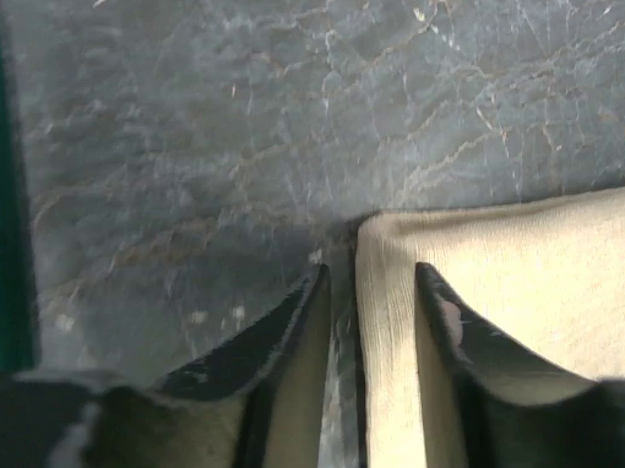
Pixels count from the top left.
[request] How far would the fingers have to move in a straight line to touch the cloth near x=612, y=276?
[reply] Approximately 0.128 metres.
